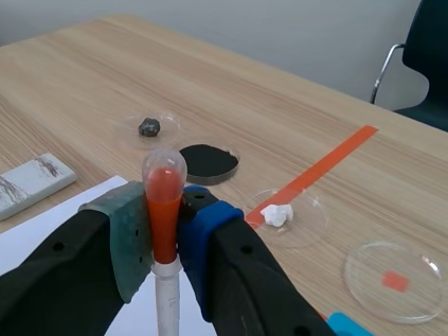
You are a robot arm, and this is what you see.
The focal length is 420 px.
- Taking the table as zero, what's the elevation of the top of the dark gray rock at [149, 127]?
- 2.0 centimeters
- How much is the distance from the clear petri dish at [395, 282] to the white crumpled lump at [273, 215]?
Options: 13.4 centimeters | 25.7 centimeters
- 13.4 centimeters
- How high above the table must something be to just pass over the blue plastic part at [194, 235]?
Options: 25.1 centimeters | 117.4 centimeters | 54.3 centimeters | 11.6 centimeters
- 25.1 centimeters
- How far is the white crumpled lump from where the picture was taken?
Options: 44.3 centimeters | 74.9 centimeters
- 44.3 centimeters
